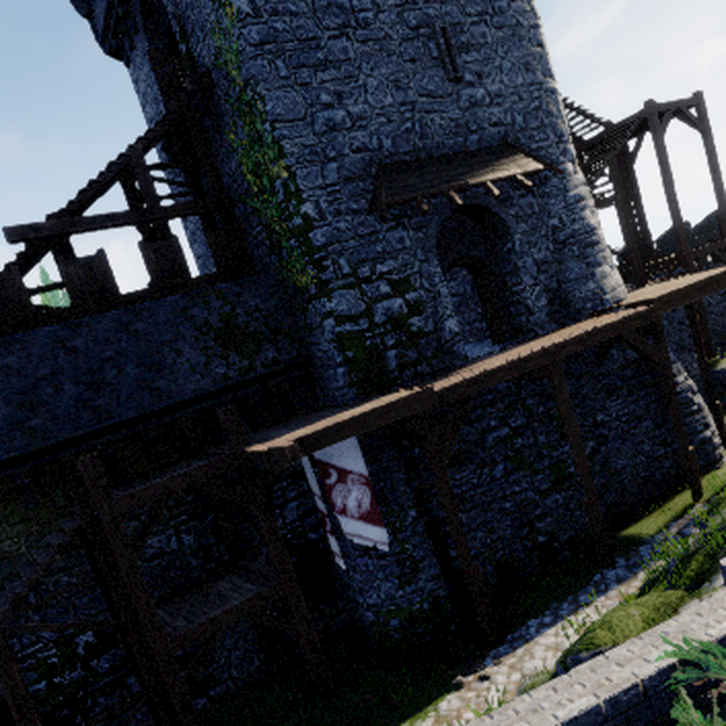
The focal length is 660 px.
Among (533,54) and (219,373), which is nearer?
(219,373)

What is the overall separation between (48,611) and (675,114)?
96.1 ft

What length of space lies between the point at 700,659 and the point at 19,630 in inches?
471

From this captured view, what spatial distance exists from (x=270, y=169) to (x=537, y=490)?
11.1 m

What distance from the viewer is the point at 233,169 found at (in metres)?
19.4

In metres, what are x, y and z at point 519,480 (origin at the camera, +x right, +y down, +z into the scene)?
(4.32, 3.30, 17.95)

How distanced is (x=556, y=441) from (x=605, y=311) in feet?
14.4

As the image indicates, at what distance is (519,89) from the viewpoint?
20504 mm

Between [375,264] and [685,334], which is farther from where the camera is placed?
[685,334]

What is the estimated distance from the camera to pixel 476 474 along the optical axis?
17.5 m

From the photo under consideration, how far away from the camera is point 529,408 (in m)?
18.8

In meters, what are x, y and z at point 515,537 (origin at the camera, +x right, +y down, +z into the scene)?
(4.14, 4.80, 17.46)

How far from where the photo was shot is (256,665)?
17.2m

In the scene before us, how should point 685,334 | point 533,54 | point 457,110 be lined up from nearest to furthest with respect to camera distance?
point 457,110
point 533,54
point 685,334

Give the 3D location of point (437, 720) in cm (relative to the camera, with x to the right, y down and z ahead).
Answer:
(143, 689, 1194)

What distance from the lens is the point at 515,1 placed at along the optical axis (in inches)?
817

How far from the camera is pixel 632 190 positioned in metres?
31.6

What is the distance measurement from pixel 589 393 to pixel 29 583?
15.6 meters

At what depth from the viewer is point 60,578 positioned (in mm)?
15093

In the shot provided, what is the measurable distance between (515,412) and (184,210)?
10.9m

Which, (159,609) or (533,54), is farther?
(533,54)

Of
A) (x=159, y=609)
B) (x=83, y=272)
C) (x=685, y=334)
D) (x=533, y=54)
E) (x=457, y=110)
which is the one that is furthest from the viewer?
(x=685, y=334)

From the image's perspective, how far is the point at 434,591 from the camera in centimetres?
1562
